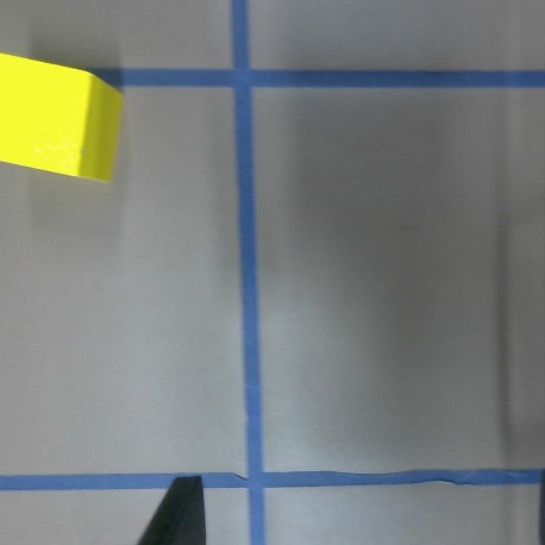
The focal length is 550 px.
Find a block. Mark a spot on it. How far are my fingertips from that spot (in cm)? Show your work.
Where the fingertips would meet: pixel (368, 485), depth ≈ 16.0 cm
Block: pixel (49, 116), depth ≈ 26.9 cm
Forward = object depth - fingertip depth = 26.9 - 16.0 = 10.9 cm
Right of the fingertips ≈ -14.7 cm
Down from the fingertips ≈ -14.1 cm
Distance = √(forward² + right² + down²) = √(10.9² + (-14.7)² + (-14.1)²) = 23.1 cm
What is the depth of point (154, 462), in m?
0.34
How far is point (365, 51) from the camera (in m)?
0.32
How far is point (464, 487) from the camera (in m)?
0.35
